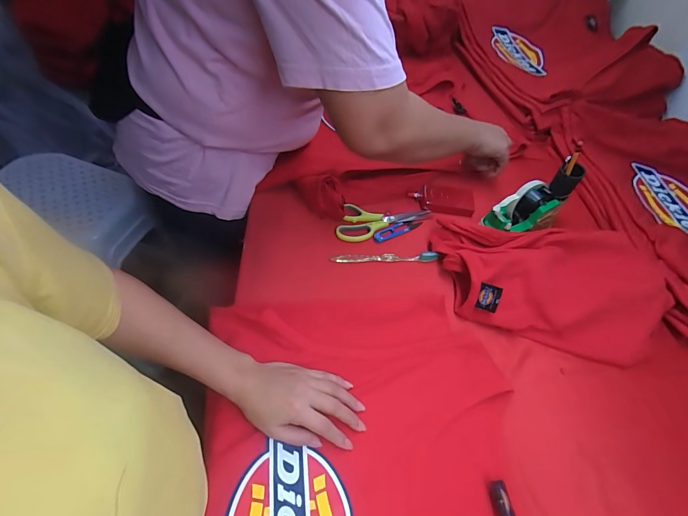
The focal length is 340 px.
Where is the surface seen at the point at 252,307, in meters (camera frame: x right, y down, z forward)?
(-0.132, 0.071, 0.485)

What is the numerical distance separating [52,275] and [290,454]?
300 mm

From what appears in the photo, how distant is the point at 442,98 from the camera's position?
910 millimetres

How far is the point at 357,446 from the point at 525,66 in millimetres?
1057

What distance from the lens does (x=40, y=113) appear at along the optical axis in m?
0.960

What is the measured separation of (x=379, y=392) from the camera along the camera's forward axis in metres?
0.436

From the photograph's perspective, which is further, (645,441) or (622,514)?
(645,441)

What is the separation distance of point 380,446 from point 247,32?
0.519 metres

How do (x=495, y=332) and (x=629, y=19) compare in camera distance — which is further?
(x=629, y=19)

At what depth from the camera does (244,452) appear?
1.272 ft

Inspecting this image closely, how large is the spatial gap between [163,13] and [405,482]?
0.640m

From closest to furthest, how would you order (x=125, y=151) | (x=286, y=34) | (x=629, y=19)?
(x=286, y=34) < (x=125, y=151) < (x=629, y=19)

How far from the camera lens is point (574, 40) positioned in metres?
0.960

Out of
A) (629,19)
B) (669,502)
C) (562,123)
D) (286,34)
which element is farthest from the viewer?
(629,19)

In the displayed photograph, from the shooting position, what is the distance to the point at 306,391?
394 mm

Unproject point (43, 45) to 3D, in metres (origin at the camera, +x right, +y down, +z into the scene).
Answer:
(-0.789, -0.559, 0.901)

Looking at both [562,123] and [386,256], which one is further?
[562,123]

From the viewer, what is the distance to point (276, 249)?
1.870ft

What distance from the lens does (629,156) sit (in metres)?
0.735

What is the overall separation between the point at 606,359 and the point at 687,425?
0.117 metres

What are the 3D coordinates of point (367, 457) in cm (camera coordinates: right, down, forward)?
(2.9, 23.9, 39.9)

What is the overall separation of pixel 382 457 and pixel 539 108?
0.836m

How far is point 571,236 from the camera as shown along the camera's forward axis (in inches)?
21.69
